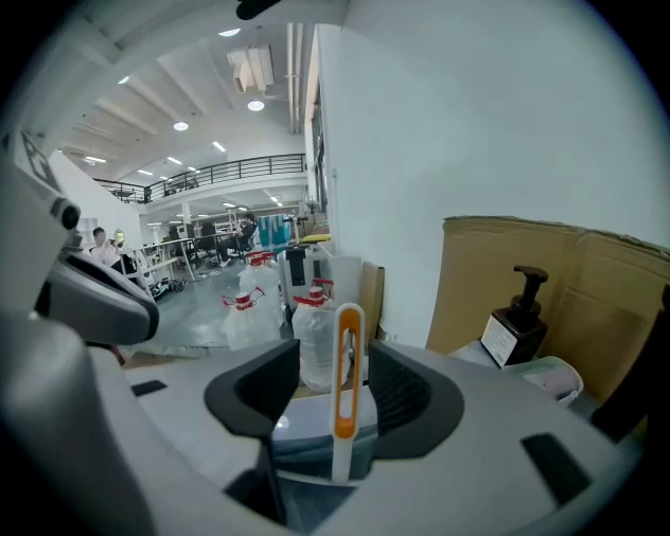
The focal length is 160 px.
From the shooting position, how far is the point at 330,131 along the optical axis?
1365 millimetres

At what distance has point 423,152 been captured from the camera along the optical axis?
362mm

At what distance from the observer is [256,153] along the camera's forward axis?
438.6 centimetres

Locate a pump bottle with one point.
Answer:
(521,316)

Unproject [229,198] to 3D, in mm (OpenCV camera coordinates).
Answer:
(-3869, -2537, 4991)

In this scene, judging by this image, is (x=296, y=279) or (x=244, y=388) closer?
(x=244, y=388)

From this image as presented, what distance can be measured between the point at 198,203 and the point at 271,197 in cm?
297.4

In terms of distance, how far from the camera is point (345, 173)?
3.642 ft

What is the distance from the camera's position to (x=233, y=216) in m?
5.212

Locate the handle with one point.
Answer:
(346, 382)

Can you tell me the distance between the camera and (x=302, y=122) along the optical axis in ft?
13.208

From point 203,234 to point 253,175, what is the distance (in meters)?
2.665

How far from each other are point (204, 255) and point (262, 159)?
3.656m

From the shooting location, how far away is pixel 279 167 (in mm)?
4819

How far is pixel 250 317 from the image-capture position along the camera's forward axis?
1.996 feet

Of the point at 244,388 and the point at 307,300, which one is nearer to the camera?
the point at 244,388

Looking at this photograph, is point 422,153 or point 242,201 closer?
point 422,153

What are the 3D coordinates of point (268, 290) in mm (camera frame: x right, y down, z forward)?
(-412, 143, 954)

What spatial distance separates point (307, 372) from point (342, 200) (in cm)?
121.0
